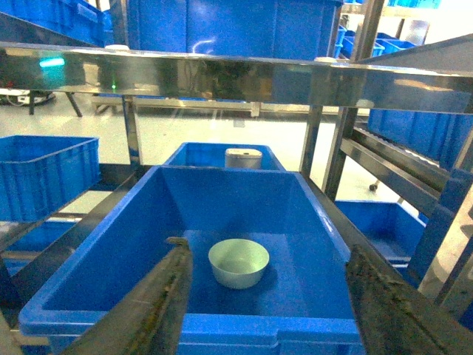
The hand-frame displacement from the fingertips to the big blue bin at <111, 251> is 199 millimetres to the left, 223 millimetres down and 234 millimetres forward.
